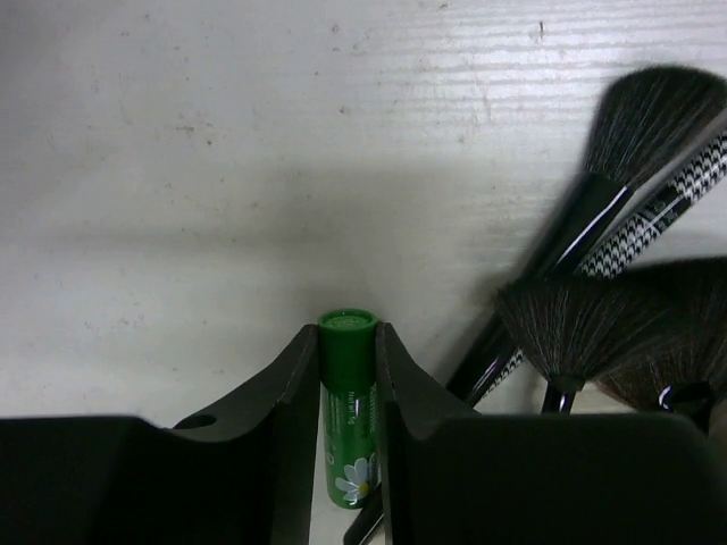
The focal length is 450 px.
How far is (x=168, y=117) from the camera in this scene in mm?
145

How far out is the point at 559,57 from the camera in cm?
12.4

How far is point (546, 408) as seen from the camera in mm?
136

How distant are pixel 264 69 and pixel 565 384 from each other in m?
0.130

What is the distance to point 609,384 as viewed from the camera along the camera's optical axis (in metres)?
0.140

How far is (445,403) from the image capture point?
0.081 metres

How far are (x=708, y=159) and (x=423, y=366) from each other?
0.103 m

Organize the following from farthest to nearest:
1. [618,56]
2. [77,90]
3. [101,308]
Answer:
[101,308] → [77,90] → [618,56]

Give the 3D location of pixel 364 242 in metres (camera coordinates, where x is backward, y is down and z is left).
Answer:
(-0.146, -0.011, 0.001)

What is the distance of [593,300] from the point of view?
0.418ft

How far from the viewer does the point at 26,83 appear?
14.9 centimetres

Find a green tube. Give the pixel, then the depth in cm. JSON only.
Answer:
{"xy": [349, 397], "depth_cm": 13.8}

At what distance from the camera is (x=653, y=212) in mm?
126

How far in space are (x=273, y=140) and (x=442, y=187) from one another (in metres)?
0.055

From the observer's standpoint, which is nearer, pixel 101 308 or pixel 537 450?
pixel 537 450

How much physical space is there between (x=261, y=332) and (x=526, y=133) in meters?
0.109

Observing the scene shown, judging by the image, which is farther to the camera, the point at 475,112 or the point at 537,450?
the point at 475,112

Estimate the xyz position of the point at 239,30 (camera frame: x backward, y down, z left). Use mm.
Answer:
(-134, -74, 38)
